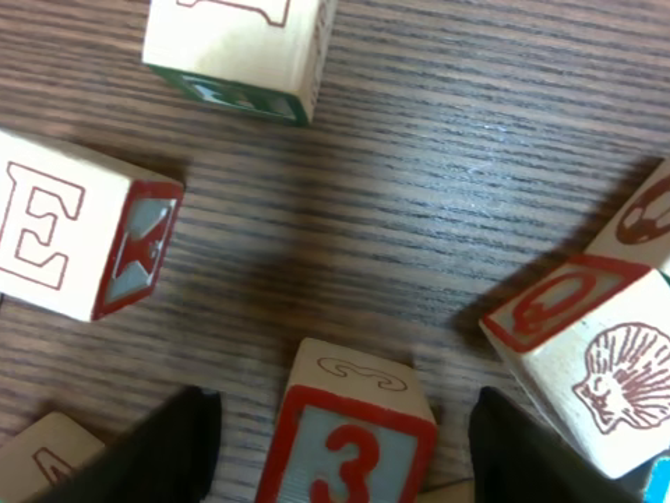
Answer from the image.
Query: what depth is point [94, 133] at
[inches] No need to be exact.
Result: 4 in
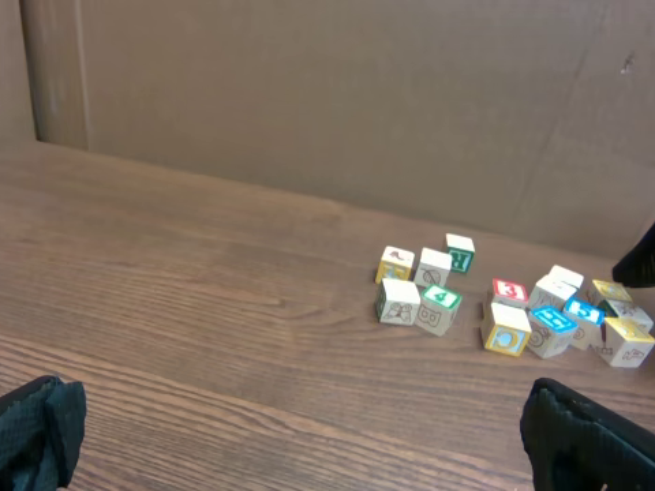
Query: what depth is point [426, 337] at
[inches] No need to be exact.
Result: 16 in
